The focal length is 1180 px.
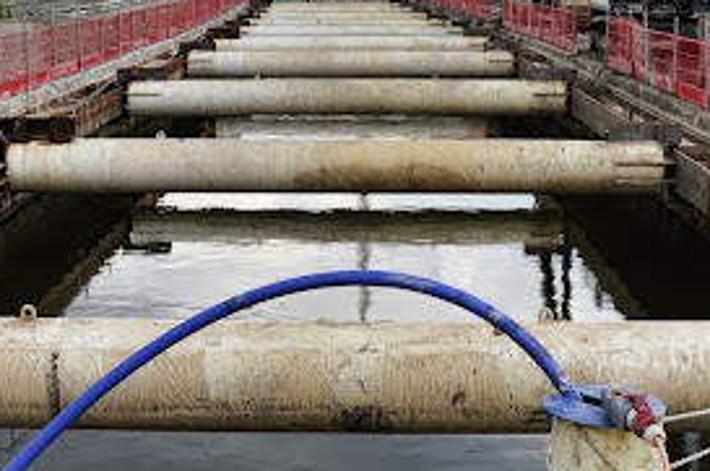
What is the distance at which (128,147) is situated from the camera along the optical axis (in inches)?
465

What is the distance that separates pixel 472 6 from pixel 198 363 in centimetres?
4056

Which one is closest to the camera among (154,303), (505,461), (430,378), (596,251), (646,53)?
(430,378)

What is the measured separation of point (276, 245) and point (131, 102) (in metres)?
4.47

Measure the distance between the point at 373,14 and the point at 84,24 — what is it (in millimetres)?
20958

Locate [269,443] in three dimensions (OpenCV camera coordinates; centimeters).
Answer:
(-60, 145, 834)

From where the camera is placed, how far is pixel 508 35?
33370 mm

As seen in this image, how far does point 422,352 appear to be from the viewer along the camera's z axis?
18.7 feet

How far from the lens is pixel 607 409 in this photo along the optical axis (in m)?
3.37

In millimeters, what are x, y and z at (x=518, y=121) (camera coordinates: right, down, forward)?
(3538, -2474, 25374)

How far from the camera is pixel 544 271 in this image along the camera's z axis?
13.7 meters

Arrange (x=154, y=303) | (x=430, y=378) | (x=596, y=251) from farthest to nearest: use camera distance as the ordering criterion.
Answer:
(x=596, y=251) → (x=154, y=303) → (x=430, y=378)

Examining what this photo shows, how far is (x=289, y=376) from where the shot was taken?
5683mm

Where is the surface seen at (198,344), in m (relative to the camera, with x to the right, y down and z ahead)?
(-0.75, 0.52, 5.76)

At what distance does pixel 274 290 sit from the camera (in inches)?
135

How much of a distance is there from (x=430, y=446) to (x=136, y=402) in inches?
122

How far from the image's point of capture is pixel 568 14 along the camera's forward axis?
90.9 ft

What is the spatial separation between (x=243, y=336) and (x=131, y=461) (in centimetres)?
260

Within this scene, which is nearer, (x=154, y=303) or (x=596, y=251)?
(x=154, y=303)

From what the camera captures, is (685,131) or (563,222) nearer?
(685,131)

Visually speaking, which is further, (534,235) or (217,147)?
(534,235)

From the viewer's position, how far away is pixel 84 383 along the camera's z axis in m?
5.74

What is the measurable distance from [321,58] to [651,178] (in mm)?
11114
